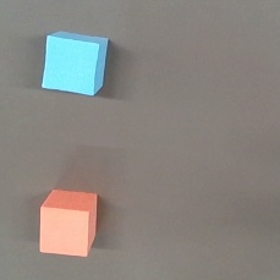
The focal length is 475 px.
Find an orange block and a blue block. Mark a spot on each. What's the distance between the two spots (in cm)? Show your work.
Orange block: pixel (70, 224), depth ≈ 58.3 cm
Blue block: pixel (75, 64), depth ≈ 52.3 cm
Gap across the image ≈ 18.9 cm
Depth gap = 58.3 - 52.3 = 6.0 cm
Total distance = √(gap across the image² + depth gap²) = √(18.9² + 6.0²) = 19.8 cm
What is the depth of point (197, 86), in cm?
59.2
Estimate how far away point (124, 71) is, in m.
0.589
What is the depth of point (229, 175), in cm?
62.4
